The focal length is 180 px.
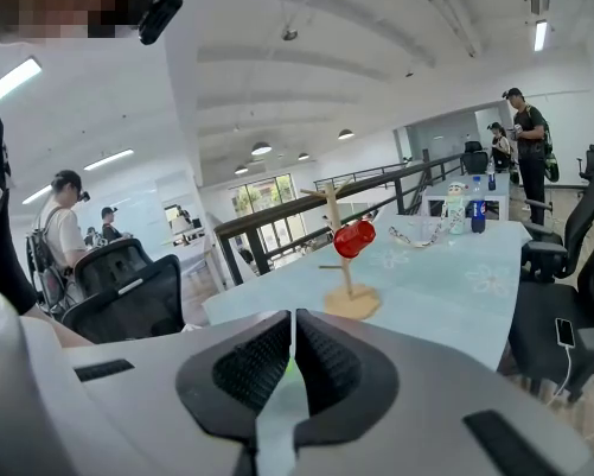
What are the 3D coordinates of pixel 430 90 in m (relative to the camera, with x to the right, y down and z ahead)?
(3.789, -4.006, 3.350)

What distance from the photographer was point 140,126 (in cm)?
287.7

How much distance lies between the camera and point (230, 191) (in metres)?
6.244

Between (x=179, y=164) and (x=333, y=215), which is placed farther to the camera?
(x=179, y=164)

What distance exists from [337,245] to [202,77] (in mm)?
4086

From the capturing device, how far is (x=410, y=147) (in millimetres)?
5091

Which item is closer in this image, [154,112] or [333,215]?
[333,215]

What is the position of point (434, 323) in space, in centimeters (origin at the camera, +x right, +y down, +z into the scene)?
(31.0, 20.0, 33.4)

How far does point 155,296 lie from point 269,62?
166.84 inches

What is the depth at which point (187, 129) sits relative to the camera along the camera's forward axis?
6.154ft

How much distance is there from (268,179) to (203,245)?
5.407 meters

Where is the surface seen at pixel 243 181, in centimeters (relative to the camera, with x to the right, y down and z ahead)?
(-200.4, -211.5, 634.1)

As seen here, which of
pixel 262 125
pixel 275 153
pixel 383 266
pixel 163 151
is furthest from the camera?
pixel 275 153

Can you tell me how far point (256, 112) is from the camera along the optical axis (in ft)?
13.999

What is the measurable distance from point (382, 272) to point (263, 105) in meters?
5.198

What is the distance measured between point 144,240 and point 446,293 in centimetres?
597.2

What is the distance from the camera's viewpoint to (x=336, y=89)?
4.253 metres

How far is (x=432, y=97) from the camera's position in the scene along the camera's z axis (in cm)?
344.6

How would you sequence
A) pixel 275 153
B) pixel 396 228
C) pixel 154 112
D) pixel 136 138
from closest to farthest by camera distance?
pixel 396 228, pixel 154 112, pixel 136 138, pixel 275 153

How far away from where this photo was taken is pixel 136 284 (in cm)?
49.5

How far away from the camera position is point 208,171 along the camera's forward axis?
19.433 feet

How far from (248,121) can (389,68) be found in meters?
4.393

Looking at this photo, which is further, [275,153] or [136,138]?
[275,153]
